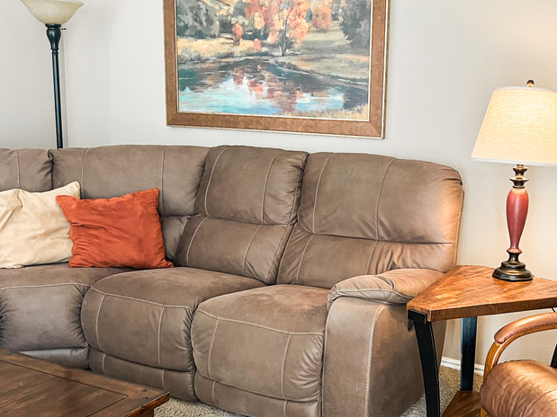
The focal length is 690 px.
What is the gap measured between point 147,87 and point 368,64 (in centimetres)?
149

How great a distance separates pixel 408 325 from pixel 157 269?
4.39 ft

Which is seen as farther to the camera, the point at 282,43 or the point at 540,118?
the point at 282,43

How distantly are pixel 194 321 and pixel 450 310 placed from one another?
1.05 meters

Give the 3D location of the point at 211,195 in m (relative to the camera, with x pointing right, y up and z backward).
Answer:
(-0.33, 0.06, -3.50)

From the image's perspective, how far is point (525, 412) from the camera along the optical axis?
191 centimetres

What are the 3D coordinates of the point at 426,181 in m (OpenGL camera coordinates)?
(0.64, 0.12, -2.94)

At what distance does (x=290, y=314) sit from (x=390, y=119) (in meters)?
1.27

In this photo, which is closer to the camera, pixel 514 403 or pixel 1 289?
pixel 514 403

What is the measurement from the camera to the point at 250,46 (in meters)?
3.81

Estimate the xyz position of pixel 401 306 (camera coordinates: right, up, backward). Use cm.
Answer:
(46, -37, -252)

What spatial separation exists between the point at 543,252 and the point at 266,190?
1.32 m

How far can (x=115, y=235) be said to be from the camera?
11.1 ft

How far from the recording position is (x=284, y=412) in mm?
2565

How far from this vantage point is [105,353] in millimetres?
3039

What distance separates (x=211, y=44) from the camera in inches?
155

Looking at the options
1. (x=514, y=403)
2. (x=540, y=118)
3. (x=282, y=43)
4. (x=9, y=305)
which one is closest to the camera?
(x=514, y=403)

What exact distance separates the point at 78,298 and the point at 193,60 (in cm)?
160

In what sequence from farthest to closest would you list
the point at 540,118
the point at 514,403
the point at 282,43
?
the point at 282,43
the point at 540,118
the point at 514,403

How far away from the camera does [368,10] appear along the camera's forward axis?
11.1 ft

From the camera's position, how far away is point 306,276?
3.07 m

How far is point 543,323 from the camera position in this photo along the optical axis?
2195 millimetres

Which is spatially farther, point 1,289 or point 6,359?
point 1,289
